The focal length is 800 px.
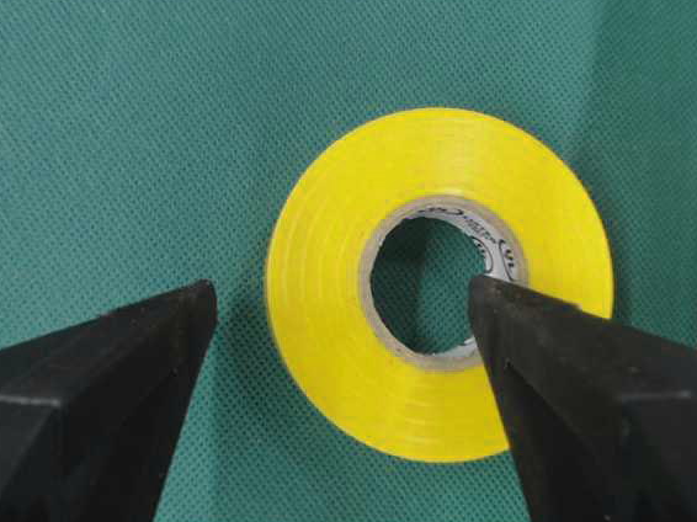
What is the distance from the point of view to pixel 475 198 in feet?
0.550

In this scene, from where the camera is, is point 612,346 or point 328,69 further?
point 328,69

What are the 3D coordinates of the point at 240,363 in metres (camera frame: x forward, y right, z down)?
(0.178, -0.024, 0.023)

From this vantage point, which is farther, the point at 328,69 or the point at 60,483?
the point at 328,69

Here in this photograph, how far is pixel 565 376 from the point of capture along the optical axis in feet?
0.343

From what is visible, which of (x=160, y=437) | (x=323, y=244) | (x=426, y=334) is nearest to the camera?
(x=160, y=437)

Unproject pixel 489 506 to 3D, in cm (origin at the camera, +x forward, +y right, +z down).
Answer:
(18.4, 3.3, 5.7)

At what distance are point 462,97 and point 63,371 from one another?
12.2 centimetres

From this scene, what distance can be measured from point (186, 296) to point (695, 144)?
0.133 m

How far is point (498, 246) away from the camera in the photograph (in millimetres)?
174

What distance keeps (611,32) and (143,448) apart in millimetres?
148

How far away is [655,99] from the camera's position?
19.8cm

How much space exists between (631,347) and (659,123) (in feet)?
0.361

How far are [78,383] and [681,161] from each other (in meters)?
0.158

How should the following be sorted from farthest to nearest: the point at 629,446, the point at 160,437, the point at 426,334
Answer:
1. the point at 426,334
2. the point at 160,437
3. the point at 629,446

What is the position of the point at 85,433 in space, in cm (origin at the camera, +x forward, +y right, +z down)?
(9.6, -3.2, 2.1)

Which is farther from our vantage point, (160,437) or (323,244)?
(323,244)

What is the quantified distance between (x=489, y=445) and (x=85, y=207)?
0.101 m

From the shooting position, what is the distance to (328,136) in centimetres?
18.4

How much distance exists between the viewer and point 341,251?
163mm

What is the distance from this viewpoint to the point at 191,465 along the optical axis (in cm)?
17.5

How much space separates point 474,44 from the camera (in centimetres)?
19.1

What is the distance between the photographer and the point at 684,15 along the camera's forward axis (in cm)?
20.0
